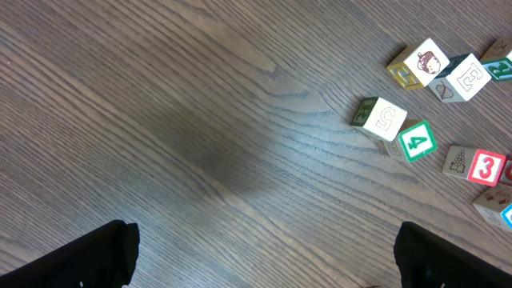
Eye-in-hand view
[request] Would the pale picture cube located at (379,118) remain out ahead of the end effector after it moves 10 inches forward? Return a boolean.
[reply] false
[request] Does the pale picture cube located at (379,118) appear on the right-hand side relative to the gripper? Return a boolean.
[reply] true
